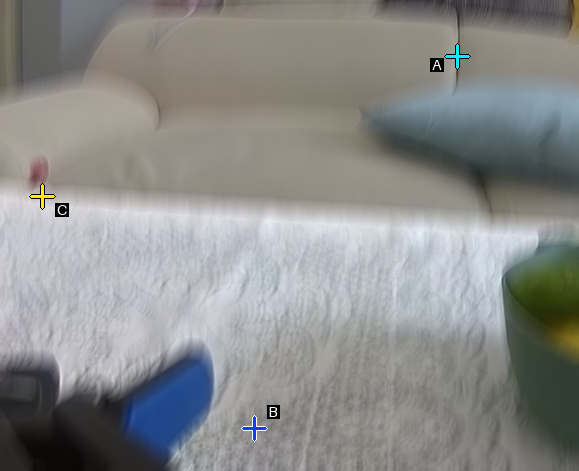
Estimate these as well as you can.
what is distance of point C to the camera Around 76.9 centimeters
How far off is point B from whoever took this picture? Around 33.2 centimeters
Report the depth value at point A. Around 132.7 centimeters
